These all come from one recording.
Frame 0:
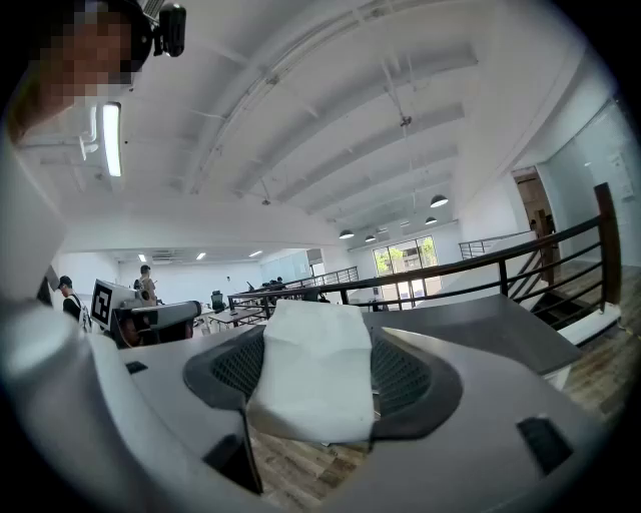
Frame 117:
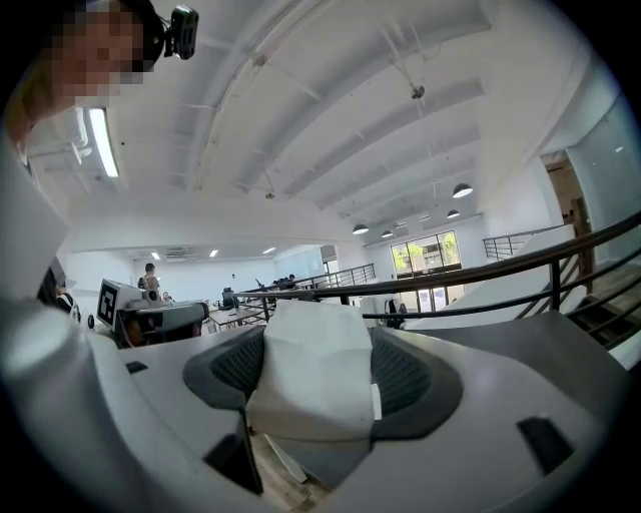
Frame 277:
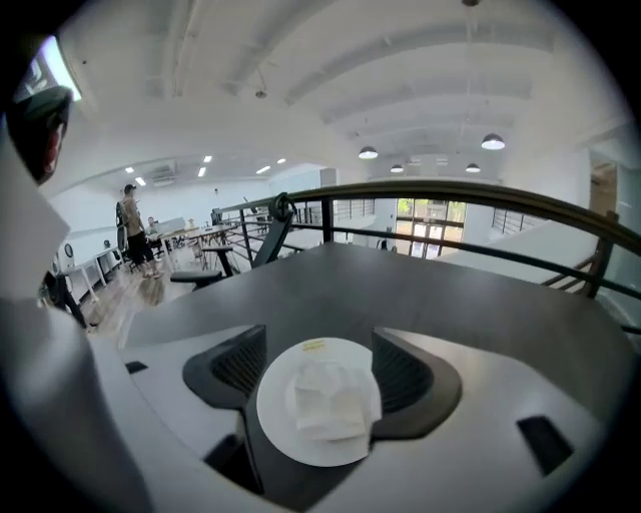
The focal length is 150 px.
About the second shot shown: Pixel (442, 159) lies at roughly 11.0 ft from the camera.
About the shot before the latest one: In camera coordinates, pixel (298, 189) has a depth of 14.5 ft.
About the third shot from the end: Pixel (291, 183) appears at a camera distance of 14.2 ft.
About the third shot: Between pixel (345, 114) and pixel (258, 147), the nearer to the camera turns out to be pixel (258, 147).
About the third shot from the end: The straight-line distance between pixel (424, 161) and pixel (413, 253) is 14.4 ft.
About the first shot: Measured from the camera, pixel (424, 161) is 12.0 ft away.
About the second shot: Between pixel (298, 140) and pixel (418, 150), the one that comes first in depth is pixel (298, 140).
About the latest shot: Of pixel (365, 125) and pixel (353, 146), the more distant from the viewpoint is pixel (353, 146).
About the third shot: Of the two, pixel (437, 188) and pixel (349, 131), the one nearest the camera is pixel (437, 188).
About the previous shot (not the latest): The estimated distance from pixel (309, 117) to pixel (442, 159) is 13.4 ft.
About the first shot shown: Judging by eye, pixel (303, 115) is 7.0 ft from the camera.
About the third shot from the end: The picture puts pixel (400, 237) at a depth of 22.4 ft.
